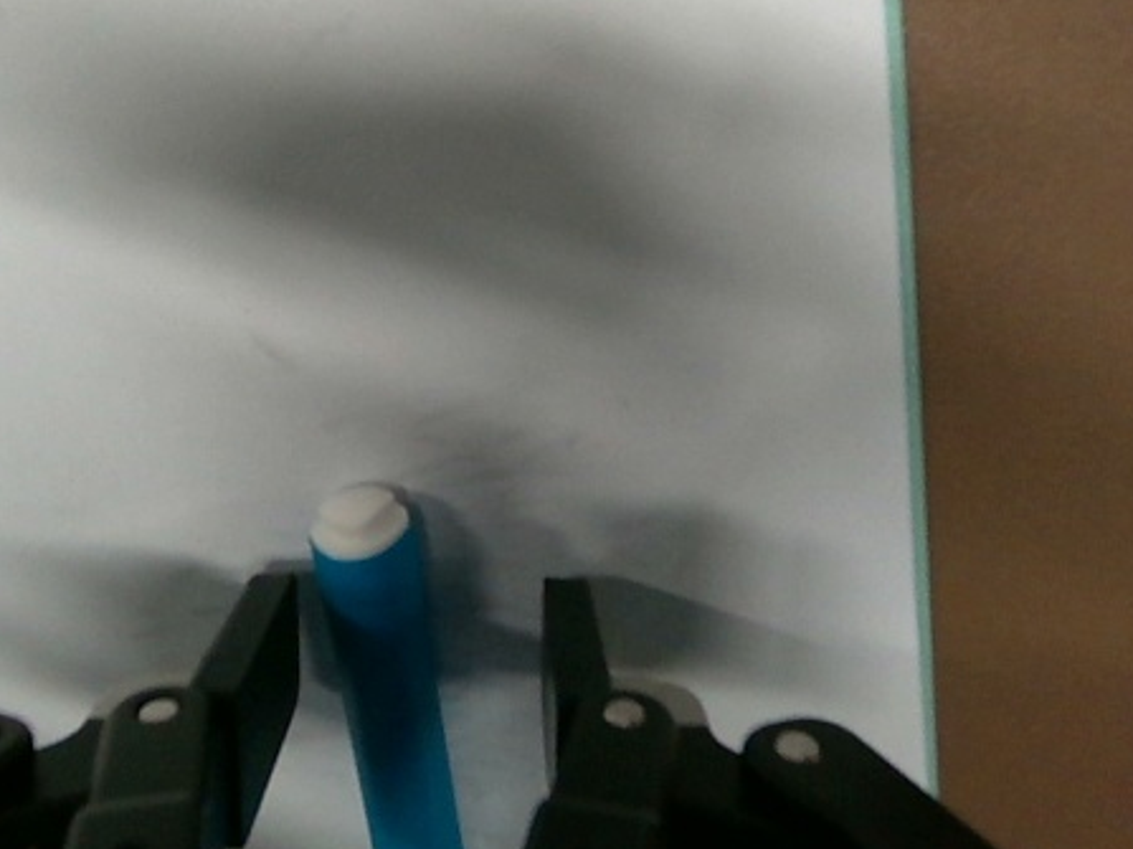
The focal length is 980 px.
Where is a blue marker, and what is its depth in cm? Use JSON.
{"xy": [386, 685], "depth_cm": 15.1}
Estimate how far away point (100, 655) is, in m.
0.167
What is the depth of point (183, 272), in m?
0.149
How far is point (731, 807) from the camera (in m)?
0.106
